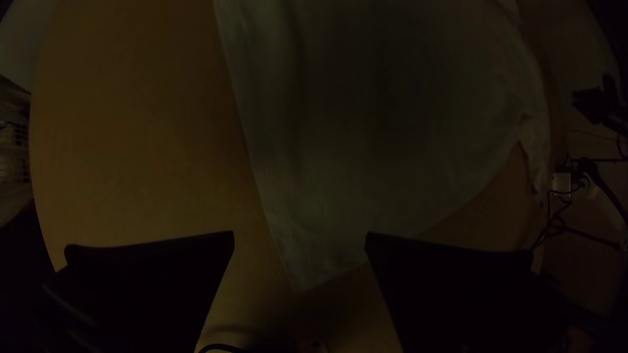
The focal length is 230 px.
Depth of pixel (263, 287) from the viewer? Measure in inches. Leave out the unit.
6.8
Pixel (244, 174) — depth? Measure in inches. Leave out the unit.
6.7
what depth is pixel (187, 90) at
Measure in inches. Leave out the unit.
6.4
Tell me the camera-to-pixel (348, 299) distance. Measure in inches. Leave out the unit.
7.2
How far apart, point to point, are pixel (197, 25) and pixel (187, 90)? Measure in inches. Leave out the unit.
2.8
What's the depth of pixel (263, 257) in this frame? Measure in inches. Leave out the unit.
6.8
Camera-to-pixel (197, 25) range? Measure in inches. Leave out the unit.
6.3
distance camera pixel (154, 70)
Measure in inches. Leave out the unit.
6.1
